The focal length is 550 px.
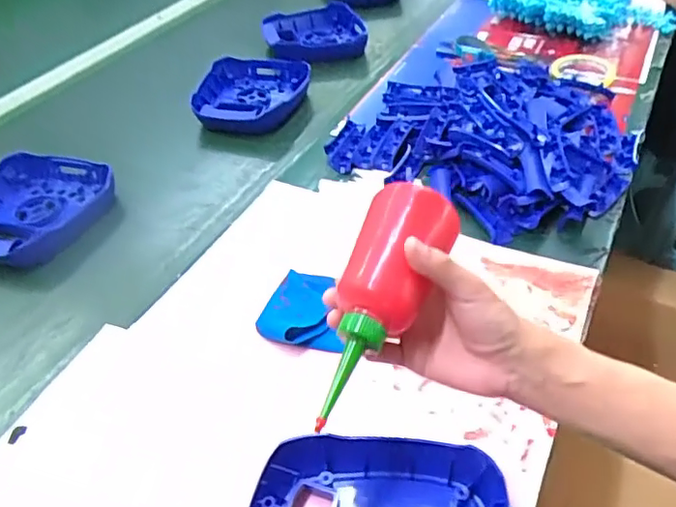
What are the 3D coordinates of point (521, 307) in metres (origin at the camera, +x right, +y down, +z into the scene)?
(0.186, 0.054, 0.555)

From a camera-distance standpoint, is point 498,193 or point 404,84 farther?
point 404,84

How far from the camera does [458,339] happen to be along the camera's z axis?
1.223 feet

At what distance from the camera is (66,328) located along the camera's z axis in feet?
1.923

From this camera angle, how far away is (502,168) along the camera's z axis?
634 millimetres

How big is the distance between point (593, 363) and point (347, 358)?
0.165 meters

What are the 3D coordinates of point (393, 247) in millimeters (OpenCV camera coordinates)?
(35, -4, 348)

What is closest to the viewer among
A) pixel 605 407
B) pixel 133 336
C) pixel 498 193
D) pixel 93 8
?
pixel 605 407

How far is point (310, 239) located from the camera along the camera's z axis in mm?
679

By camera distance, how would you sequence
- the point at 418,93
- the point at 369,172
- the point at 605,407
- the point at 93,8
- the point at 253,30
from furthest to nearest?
the point at 93,8, the point at 253,30, the point at 418,93, the point at 369,172, the point at 605,407

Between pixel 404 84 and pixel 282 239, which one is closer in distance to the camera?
pixel 282 239

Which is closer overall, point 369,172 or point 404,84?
point 369,172

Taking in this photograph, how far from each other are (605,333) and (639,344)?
9.0 centimetres

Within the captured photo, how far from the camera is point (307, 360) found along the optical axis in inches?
23.47

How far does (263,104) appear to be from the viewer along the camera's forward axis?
33.23 inches

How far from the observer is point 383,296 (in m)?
0.345

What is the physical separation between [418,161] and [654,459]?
445mm

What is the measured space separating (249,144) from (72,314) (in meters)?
0.358

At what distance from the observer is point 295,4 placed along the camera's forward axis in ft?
4.007

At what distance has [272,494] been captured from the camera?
0.402 m

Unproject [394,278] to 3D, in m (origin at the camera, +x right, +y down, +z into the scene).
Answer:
(0.035, 0.016, 0.345)

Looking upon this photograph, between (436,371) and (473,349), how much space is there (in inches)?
1.38

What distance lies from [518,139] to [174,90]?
716 mm
